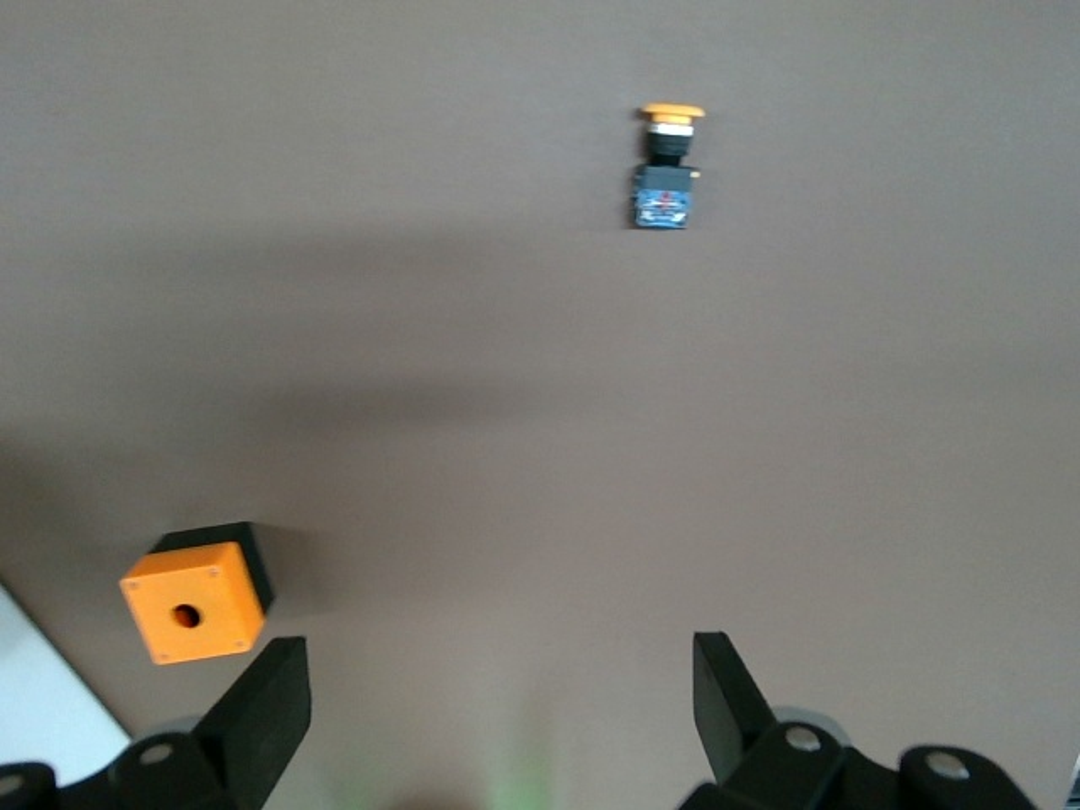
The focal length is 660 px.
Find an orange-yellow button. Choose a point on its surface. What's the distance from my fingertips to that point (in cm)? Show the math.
Where the fingertips would meet: at (500, 645), depth ≈ 16.4 cm
Orange-yellow button: at (193, 599), depth ≈ 47.3 cm
Forward = object depth - fingertip depth = 47.3 - 16.4 = 30.9 cm
Right of the fingertips ≈ -24.5 cm
Down from the fingertips ≈ 8.1 cm
Total distance = sqrt(forward^2 + right^2 + down^2) = sqrt(30.9^2 + (-24.5)^2 + 8.1^2) = 40.3 cm
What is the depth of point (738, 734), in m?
0.115
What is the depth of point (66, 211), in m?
0.436
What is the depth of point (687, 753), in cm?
63.7
